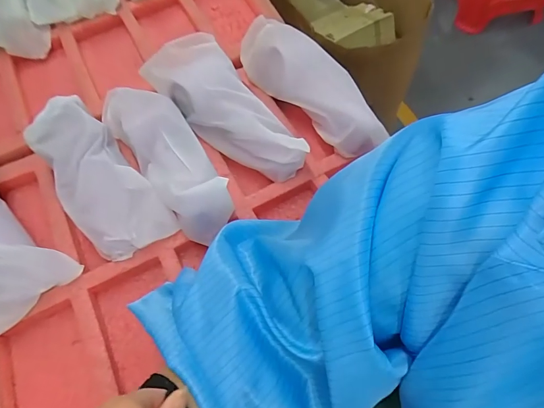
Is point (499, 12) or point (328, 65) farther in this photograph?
point (499, 12)

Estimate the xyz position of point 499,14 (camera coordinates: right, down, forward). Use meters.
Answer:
(0.866, -0.721, 1.401)

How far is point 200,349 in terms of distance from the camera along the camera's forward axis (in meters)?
0.225

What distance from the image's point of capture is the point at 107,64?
18.19 inches

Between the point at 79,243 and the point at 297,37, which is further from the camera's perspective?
the point at 297,37

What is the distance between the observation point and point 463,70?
1567mm

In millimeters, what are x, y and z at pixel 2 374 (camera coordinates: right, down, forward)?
(-222, 140, 303)

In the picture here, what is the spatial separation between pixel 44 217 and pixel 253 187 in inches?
8.56

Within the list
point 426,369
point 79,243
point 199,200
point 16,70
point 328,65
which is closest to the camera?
point 426,369

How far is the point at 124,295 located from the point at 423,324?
0.263 metres

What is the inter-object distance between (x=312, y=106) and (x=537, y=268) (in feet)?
0.901

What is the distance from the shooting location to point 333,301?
21.3 cm

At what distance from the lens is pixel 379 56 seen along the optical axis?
0.793 metres

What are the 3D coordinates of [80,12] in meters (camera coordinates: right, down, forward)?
(-0.252, -0.253, 0.484)

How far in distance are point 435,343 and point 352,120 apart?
0.221 meters

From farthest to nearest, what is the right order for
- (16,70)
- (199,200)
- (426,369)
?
(16,70) → (199,200) → (426,369)

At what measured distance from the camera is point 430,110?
1.679m

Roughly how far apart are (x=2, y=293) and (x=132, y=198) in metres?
0.130

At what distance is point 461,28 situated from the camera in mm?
1453

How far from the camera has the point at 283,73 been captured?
1.268 feet

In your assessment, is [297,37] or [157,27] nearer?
[297,37]

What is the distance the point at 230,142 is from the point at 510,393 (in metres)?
0.294

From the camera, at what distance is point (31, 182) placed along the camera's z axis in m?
0.391
